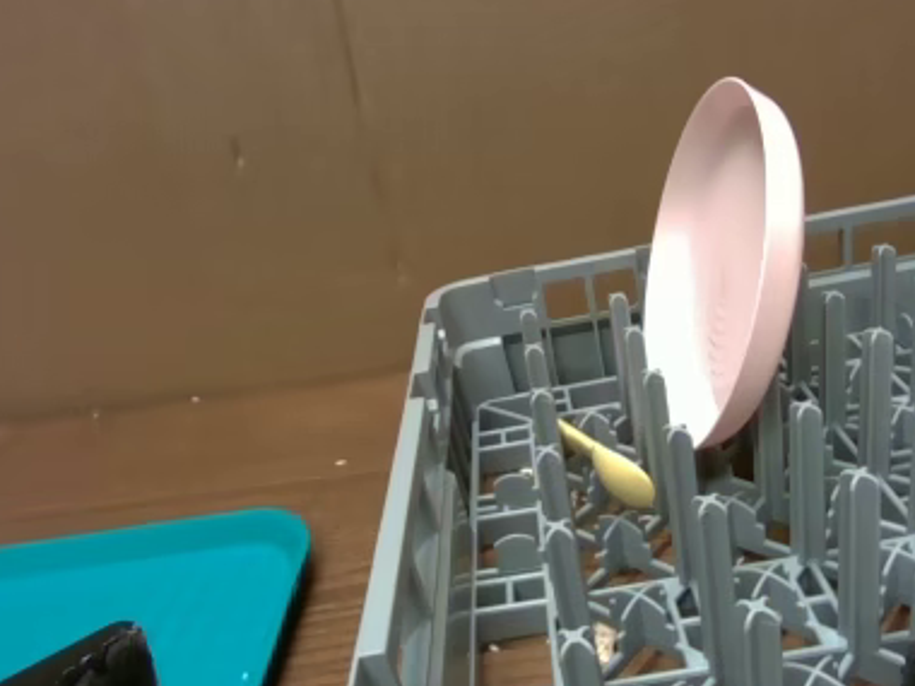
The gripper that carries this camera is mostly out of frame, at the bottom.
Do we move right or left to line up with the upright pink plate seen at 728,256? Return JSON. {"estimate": "right"}
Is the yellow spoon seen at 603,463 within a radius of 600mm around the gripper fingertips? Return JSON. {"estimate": true}
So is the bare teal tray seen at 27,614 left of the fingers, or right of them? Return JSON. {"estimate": "left"}
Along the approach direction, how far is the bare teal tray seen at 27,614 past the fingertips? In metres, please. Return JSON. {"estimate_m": 0.27}
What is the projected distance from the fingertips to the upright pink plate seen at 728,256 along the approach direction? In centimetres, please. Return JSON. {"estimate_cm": 33}
